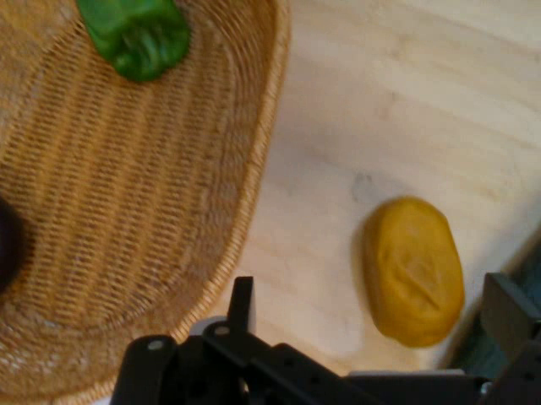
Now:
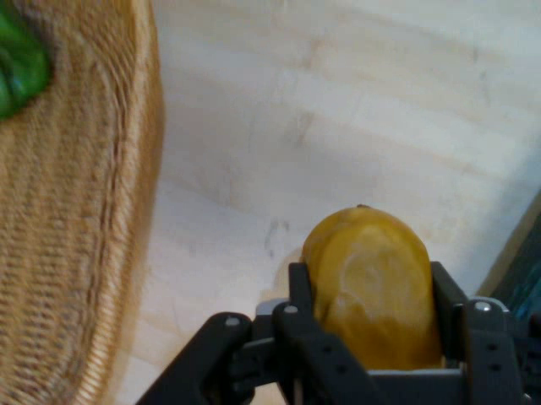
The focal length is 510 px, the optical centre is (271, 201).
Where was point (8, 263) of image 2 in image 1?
[142, 189]
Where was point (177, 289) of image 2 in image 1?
[276, 222]
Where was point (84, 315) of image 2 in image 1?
[202, 232]
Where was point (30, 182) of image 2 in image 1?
[164, 130]
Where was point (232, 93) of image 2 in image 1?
[331, 73]
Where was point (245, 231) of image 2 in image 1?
[335, 181]
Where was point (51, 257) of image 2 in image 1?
[178, 187]
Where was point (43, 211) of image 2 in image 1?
[174, 152]
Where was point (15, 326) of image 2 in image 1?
[145, 236]
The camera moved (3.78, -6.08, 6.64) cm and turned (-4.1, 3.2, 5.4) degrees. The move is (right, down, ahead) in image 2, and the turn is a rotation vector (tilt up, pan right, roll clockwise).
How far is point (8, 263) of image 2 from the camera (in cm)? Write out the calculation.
In image 1: (142, 189)
Lens distortion: small
With the camera's turn undone = (142, 189) rotated by (4.1, -3.2, -5.4) degrees = (108, 166)
Disparity in x = 108 − 8 = 100 px
Pixels from centre = 108 − 271 = -163 px
Depth = (focal length × move right − pixels from centre × move ahead) ÷ disparity = (510 × 3.78 − (-163) × 6.64) ÷ 100 = (1927.8 − (-1082.32)) ÷ 100 = 3010.12 ÷ 100 = 30.1 cm
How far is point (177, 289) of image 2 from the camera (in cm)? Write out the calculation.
In image 1: (276, 222)
Lens distortion: small
With the camera's turn undone = (276, 222) rotated by (4.1, -3.2, -5.4) degrees = (248, 186)
Disparity in y = 186 − 289 = -103 px
Pixels from centre = 186 − 201 = -15 px
Depth = (focal length × move down − pixels from centre × move ahead) ÷ disparity = (510 × (-6.08) − (-15) × 6.64) ÷ (-103) = (-3100.8 − (-99.6)) ÷ (-103) = -3001.2 ÷ (-103) = 29.1 cm
